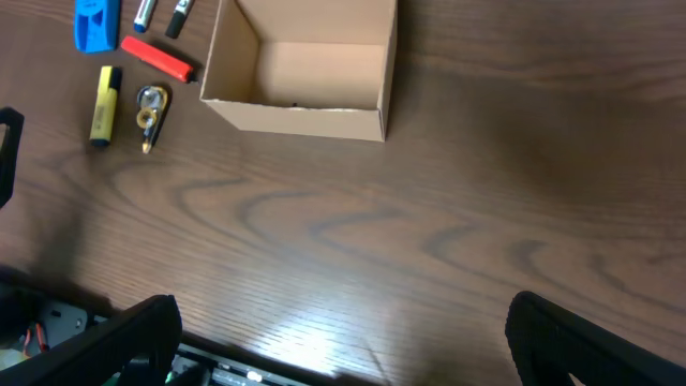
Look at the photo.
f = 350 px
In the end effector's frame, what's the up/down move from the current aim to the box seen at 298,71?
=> 2.5 cm up
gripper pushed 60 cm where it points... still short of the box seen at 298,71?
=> Nope
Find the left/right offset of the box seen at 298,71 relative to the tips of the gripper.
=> 5.8 cm to the left
